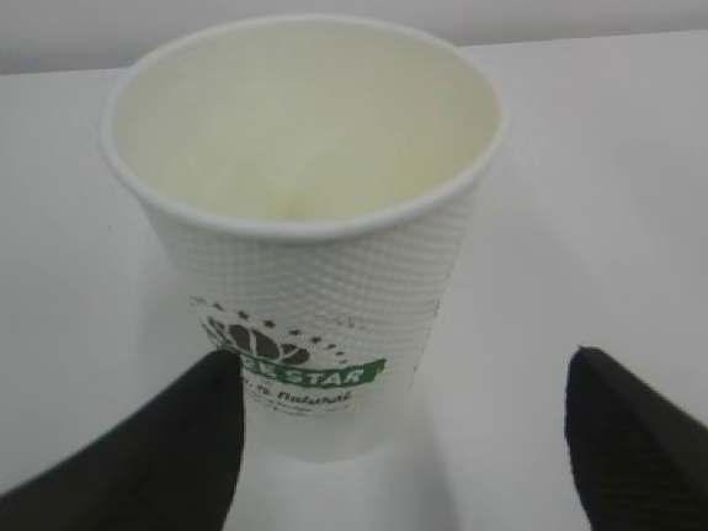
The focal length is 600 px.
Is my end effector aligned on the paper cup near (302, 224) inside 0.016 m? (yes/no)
no
